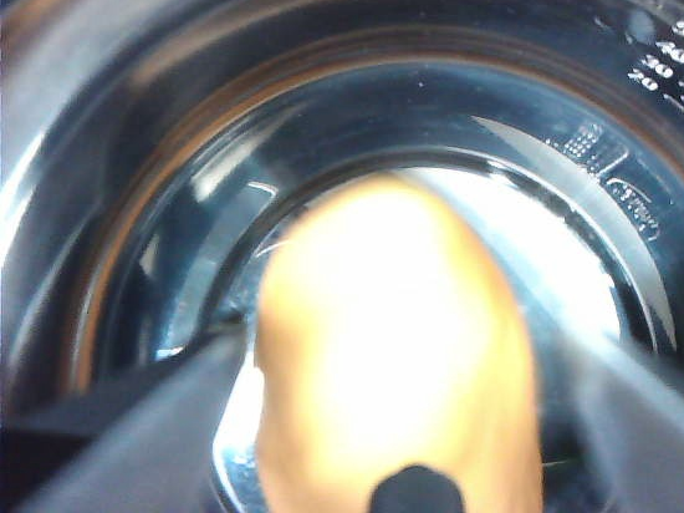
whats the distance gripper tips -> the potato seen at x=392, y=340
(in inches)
around 1.4 in
